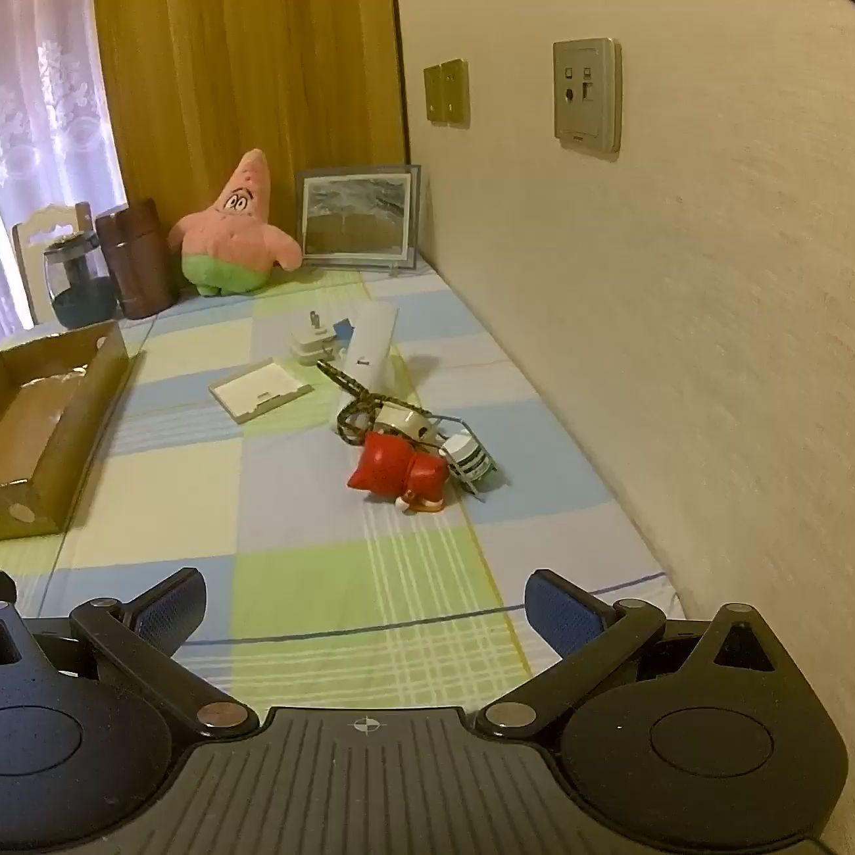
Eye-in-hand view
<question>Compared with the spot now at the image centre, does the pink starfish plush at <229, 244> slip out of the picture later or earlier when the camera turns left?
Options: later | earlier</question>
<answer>later</answer>
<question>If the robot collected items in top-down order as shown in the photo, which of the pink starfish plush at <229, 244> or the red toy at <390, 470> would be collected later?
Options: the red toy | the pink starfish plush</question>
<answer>the red toy</answer>
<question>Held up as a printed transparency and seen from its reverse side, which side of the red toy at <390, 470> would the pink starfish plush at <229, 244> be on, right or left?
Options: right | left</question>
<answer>right</answer>
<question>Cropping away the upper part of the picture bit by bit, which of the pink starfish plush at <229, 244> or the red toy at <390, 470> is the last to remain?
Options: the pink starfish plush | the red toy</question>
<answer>the red toy</answer>
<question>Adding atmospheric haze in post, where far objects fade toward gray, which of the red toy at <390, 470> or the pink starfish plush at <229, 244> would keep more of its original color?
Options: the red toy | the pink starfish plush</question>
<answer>the red toy</answer>
